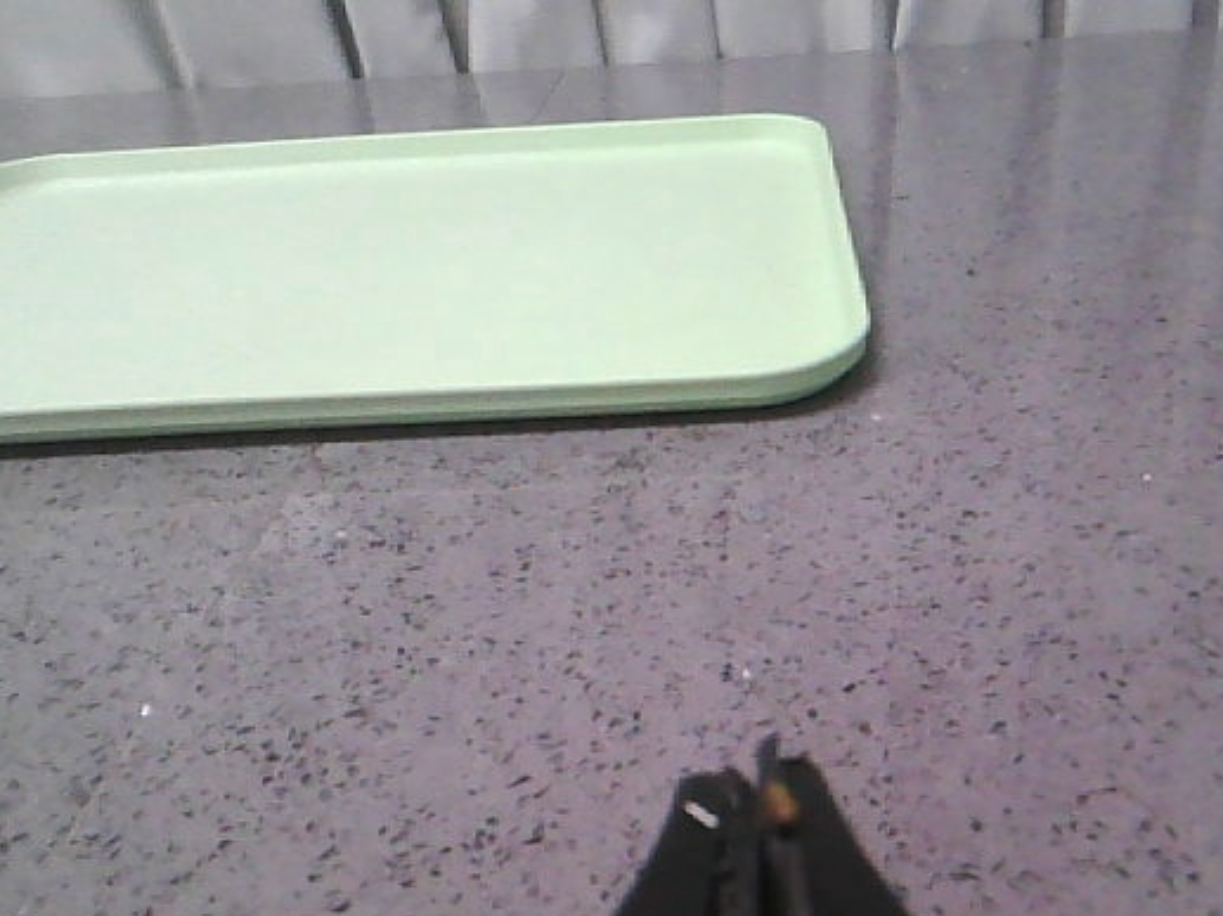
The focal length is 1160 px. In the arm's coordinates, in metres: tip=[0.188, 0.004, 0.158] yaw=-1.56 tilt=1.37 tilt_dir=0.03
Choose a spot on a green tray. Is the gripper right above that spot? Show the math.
Green tray: at (382, 271)
Going straight down, the gripper lands: below the image
Gap right in the image ≈ -0.130 m
Gap up in the image ≈ 0.314 m
Image right, in the arm's axes = (cos(yaw), sin(yaw)) = (cos(-1.56), sin(-1.56)) = (0.011, -1.000)
Image up, in the arm's axes = (-sin(yaw), cos(yaw)) = (1.000, 0.011)
Move = gap right × image right + gap up × image up = -0.130 × (0.011, -1.000) + 0.314 × (1.000, 0.011) = (0.313, 0.133) m
Goal = tip + move = (0.188, 0.004) + (0.313, 0.133) = (0.501, 0.137) m
Distance to move = √(0.313² + 0.133²) = 0.340 m
Lined up (within 0.02 m)? 0.340 ≥ 0.02, so no
